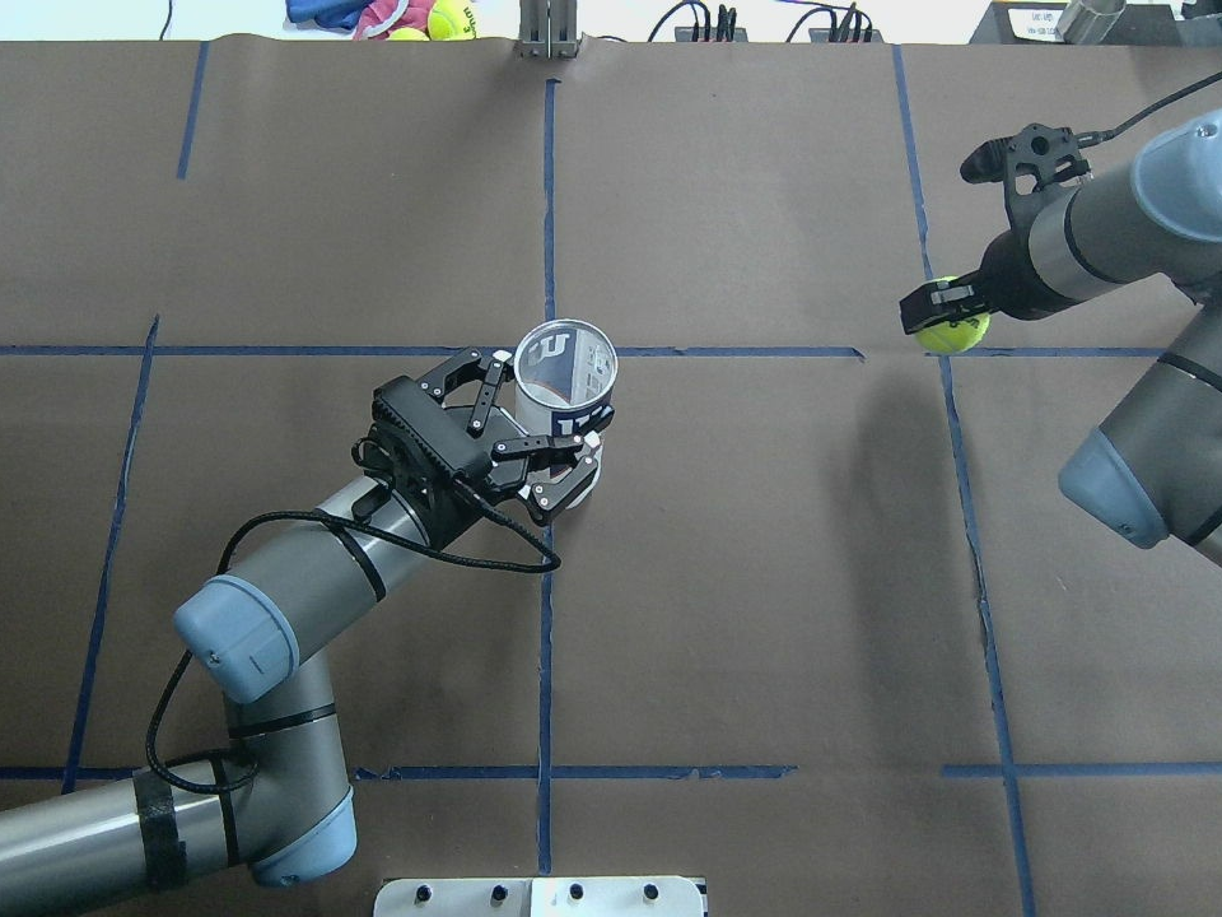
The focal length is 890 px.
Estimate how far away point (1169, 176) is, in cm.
50.9
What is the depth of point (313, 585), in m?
0.545
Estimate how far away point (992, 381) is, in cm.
88.9
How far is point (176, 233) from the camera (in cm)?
93.9
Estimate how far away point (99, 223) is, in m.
0.941
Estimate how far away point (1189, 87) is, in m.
1.034
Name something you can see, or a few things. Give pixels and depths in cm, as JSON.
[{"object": "aluminium frame post", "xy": [547, 28], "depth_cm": 99.2}, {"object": "spare tennis ball on desk", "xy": [448, 19], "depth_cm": 111.1}, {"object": "small metal cup", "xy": [1080, 17], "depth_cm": 107.7}, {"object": "black power strip", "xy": [688, 23], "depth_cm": 115.1}, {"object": "blue cloth", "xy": [344, 14], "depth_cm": 117.4}, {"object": "pink cloth", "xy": [373, 15], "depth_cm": 116.8}]
